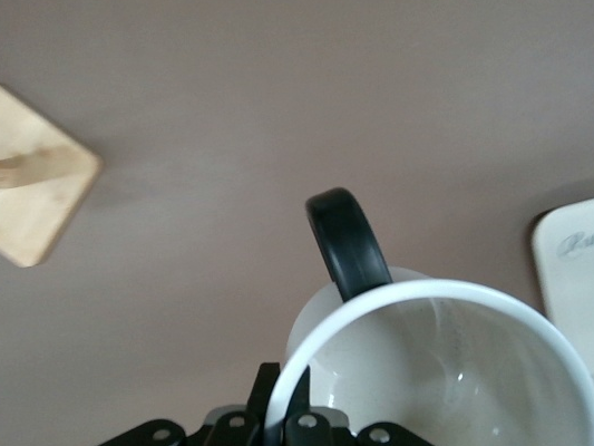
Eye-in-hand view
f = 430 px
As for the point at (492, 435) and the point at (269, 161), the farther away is the point at (269, 161).
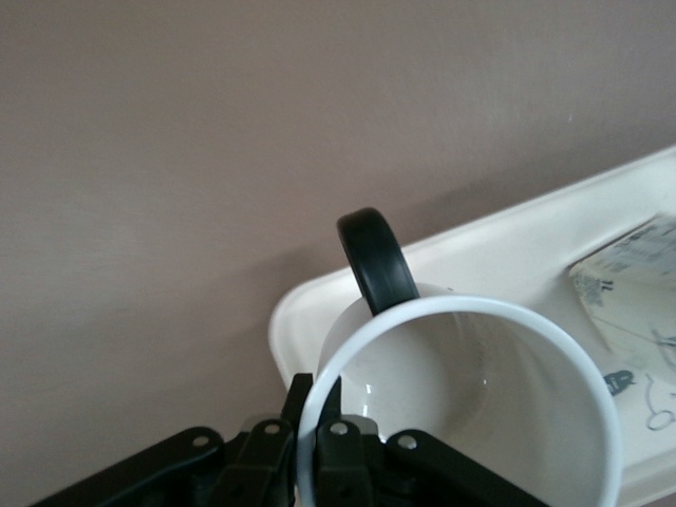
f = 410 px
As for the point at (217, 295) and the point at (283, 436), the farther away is the point at (217, 295).
